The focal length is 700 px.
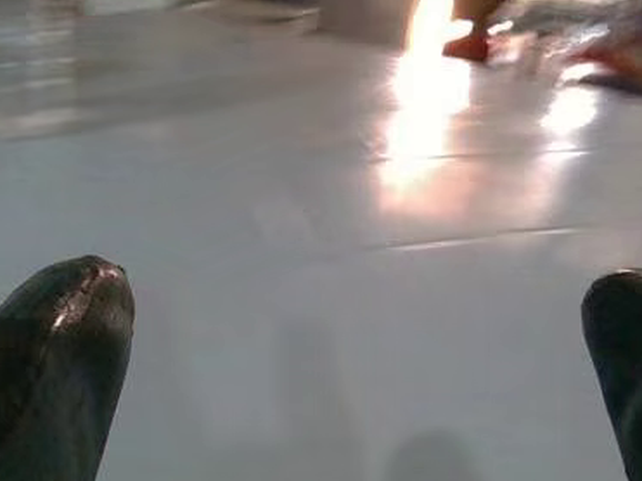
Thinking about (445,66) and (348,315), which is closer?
(348,315)

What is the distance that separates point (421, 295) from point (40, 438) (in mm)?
216

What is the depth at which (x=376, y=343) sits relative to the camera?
236mm

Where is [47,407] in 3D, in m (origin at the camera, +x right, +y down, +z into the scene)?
(-0.027, 0.016, 0.068)

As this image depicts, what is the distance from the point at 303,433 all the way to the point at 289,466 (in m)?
0.01

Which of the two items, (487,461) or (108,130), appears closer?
(487,461)

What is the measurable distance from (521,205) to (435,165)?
0.217 ft

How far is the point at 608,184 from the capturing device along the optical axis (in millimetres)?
444

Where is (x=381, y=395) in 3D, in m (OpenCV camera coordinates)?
(0.018, 0.047, 0.211)

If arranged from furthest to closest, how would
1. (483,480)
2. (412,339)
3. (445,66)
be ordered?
(445,66)
(412,339)
(483,480)

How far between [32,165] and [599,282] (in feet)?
1.01

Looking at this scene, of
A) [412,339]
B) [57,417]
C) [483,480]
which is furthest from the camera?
[412,339]

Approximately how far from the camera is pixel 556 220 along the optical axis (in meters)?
0.37

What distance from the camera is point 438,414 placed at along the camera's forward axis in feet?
0.68

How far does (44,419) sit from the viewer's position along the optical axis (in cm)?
6.7

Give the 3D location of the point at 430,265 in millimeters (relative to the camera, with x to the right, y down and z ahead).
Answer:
(46, 11, 299)

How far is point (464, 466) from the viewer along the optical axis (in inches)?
7.41

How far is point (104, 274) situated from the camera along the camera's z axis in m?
0.09

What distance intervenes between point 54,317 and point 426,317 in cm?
19.4

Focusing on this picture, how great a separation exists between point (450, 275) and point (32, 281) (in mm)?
222

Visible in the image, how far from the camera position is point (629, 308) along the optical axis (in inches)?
3.63

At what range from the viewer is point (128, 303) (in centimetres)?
10.1

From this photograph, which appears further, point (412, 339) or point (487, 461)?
point (412, 339)
